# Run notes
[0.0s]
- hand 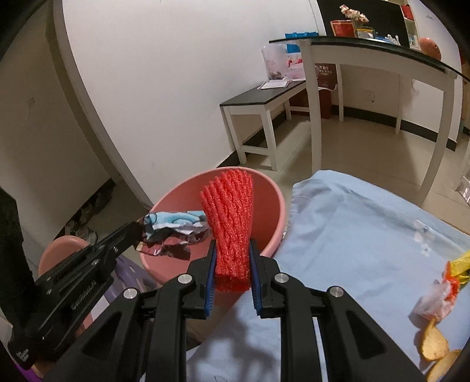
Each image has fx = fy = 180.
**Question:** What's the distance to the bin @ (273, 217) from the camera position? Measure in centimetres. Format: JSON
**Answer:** {"value_cm": 25.2}

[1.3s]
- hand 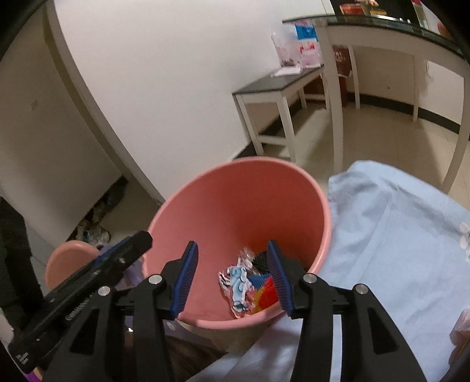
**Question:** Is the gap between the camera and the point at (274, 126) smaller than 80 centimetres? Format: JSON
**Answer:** {"value": false}

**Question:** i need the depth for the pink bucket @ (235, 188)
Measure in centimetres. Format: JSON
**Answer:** {"value_cm": 28.0}

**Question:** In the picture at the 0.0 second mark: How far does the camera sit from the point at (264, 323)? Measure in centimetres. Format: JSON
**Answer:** {"value_cm": 15.6}

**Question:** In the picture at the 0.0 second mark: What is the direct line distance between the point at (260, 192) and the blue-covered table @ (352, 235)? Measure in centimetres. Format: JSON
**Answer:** {"value_cm": 15.4}

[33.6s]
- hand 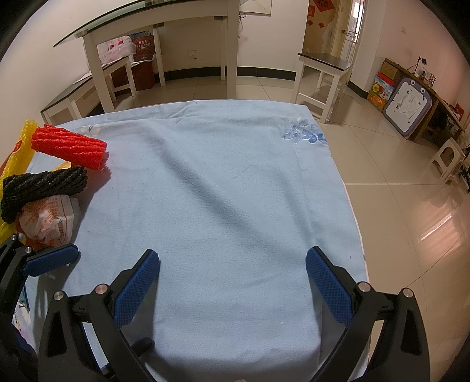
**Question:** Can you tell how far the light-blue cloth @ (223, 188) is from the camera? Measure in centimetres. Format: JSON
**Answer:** {"value_cm": 14.4}

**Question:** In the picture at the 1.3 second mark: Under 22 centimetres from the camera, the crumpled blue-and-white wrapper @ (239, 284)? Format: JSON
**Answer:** {"value": false}

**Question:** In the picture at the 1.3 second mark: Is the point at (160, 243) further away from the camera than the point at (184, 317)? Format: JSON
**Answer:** {"value": true}

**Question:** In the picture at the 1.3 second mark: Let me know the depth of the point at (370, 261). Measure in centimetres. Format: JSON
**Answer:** {"value_cm": 13.3}

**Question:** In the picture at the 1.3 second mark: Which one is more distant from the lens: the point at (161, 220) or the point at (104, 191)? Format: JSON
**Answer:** {"value": "point at (104, 191)"}

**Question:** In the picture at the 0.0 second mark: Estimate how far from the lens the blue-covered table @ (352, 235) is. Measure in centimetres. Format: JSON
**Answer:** {"value_cm": 19.8}

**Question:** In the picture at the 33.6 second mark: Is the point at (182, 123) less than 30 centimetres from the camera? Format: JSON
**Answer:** {"value": true}

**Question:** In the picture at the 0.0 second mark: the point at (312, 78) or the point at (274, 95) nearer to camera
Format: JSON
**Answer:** {"value": "point at (312, 78)"}

